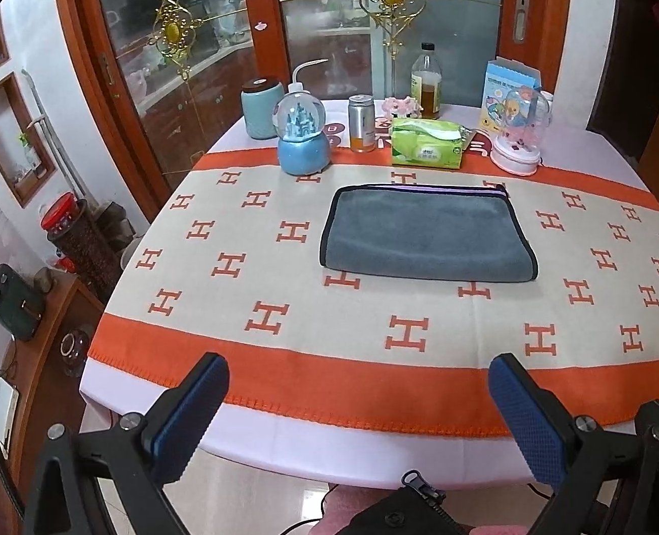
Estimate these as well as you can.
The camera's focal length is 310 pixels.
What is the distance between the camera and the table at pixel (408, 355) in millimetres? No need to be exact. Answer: 334 mm
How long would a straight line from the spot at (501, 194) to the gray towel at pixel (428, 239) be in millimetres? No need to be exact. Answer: 171 mm
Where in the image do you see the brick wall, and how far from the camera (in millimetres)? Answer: I'd need a view that shows the brick wall, and this one doesn't.
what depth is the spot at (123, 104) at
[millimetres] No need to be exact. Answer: 932 mm
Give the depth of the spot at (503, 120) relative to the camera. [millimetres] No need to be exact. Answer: 483 mm
